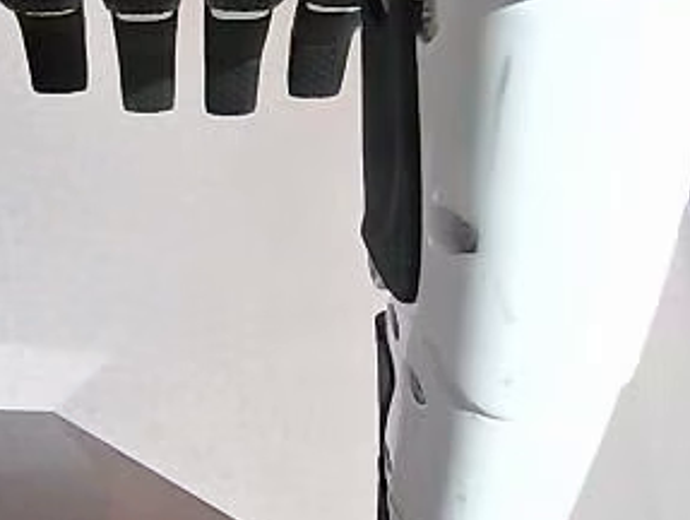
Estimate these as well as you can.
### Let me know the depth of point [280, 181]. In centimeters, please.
The camera is 87.9 centimeters from point [280, 181].

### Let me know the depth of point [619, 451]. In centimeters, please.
The camera is 132.6 centimeters from point [619, 451].

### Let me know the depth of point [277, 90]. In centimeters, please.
The camera is 89.1 centimeters from point [277, 90].

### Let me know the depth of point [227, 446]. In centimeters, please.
The camera is 79.1 centimeters from point [227, 446].

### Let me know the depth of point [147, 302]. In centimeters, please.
The camera is 74.0 centimeters from point [147, 302].

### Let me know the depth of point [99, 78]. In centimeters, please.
The camera is 72.3 centimeters from point [99, 78].

